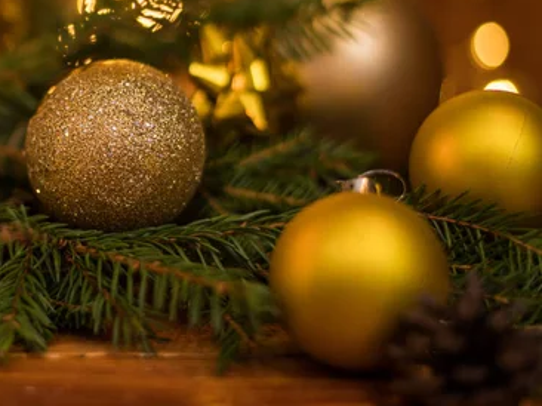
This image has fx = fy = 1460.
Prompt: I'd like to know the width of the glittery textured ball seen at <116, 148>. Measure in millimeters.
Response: about 59 mm

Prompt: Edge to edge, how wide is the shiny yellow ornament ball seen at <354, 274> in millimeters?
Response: about 52 mm

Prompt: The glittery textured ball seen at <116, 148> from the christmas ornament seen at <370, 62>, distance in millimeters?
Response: about 149 mm

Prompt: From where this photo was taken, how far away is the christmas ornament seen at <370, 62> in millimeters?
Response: about 600 mm

